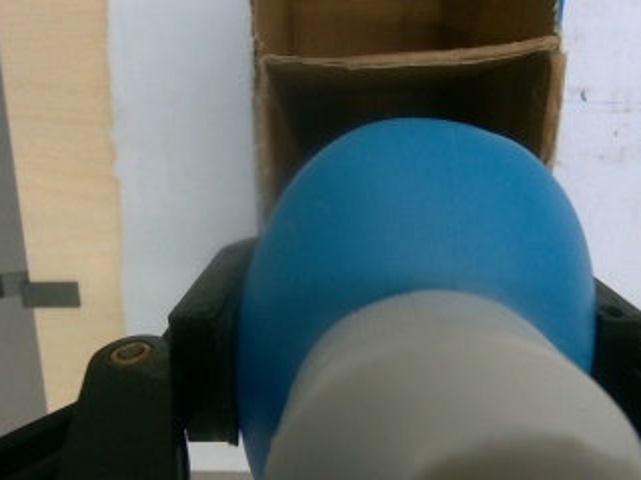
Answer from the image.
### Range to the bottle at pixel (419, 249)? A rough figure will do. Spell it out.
Seven centimetres

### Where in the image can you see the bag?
Bag not found

